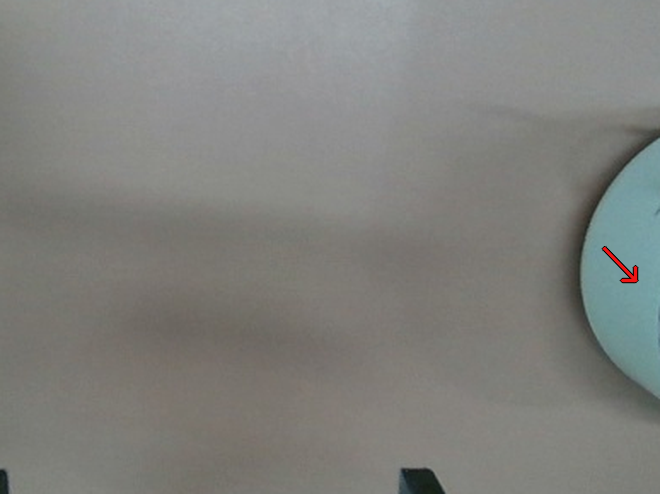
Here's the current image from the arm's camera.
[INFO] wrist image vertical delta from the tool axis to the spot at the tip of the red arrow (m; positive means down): -0.004
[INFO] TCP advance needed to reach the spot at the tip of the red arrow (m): 0.299
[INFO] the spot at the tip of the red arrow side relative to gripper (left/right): right
